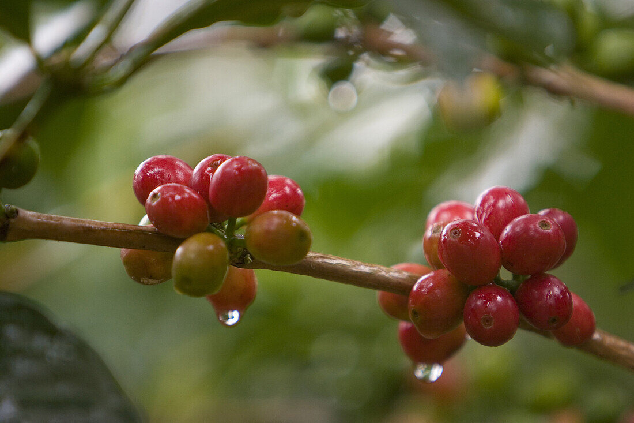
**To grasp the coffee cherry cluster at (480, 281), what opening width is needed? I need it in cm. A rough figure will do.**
4

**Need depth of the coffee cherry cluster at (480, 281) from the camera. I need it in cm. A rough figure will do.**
20

